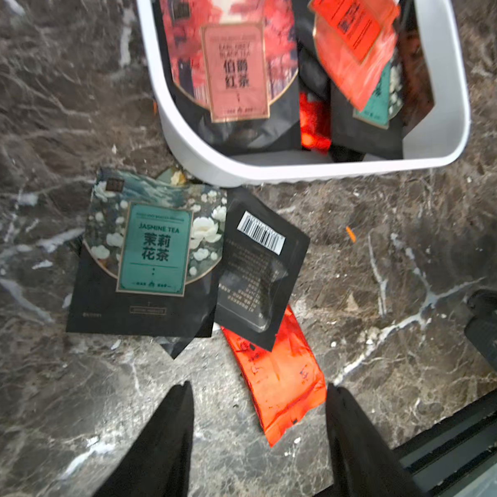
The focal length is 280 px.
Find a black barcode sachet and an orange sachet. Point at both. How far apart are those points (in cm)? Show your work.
Black barcode sachet: pixel (259, 266), depth ≈ 19.6 cm
Orange sachet: pixel (277, 379), depth ≈ 19.3 cm
Difference in the image plane ≈ 7.4 cm
Depth difference = 19.6 − 19.3 = 0.3 cm
Total distance = √(difference in the image plane² + depth difference²) = √(7.4² + 0.3²) = 7.4 cm
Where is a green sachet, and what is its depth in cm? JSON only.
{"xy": [146, 249], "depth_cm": 16.2}
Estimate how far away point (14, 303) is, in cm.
14.7
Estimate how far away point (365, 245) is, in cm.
25.4
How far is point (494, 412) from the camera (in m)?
0.31
